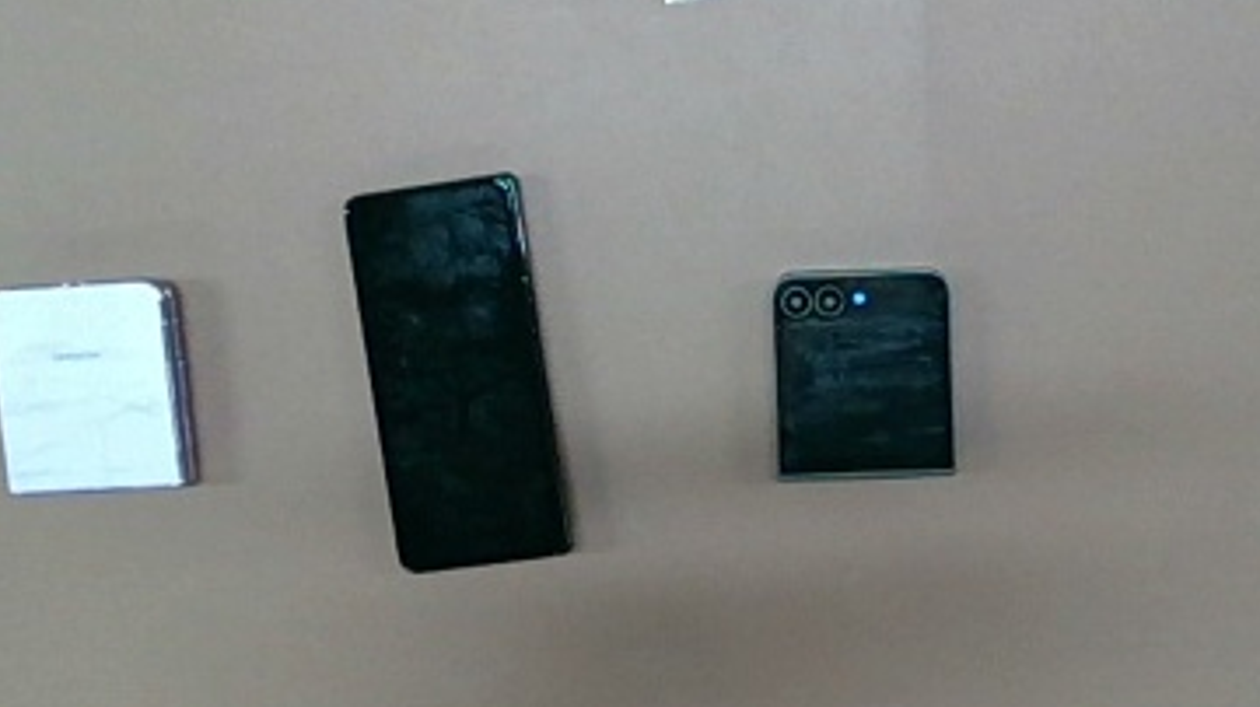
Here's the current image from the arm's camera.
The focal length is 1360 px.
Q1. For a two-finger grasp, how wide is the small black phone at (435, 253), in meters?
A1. about 0.071 meters

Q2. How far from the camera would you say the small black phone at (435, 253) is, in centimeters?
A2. about 54.5 centimeters

